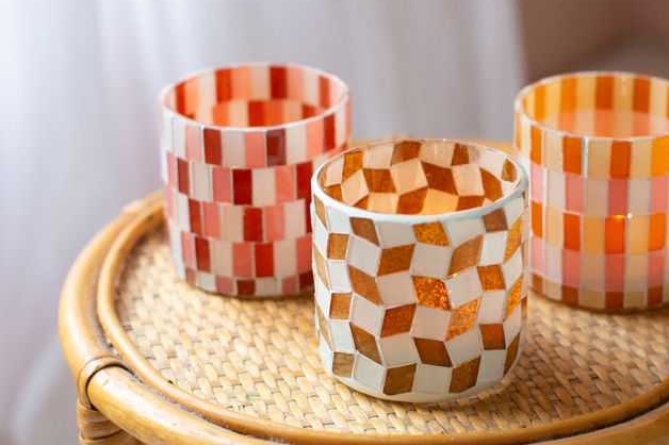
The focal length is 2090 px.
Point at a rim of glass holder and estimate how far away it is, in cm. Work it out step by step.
Position in the image: (421, 216)
Edges: (312, 187), (526, 181)
Apparent size = sqrt((526 - 312)**2 + (187 - 181)**2) = 214 px
Real size ~ 9.8 cm
Depth = focal length * real size / apparent size = 2090 * 9.8 / 214 = 95.7 cm
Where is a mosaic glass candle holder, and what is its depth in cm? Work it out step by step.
Position in the image: (421, 267)
Edges: (418, 401), (421, 141)
Apparent size = sqrt((421 - 418)**2 + (401 - 141)**2) = 260 px
Real size ~ 12.1 cm
Depth = focal length * real size / apparent size = 2090 * 12.1 / 260 = 97.3 cm
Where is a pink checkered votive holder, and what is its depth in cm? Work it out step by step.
Position in the image: (613, 186)
Edges: (601, 71), (622, 309)
Apparent size = sqrt((622 - 601)**2 + (309 - 71)**2) = 239 px
Real size ~ 12.0 cm
Depth = focal length * real size / apparent size = 2090 * 12.0 / 239 = 104.9 cm
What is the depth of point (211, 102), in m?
1.147
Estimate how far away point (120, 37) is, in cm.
146.9
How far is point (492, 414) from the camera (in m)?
0.965
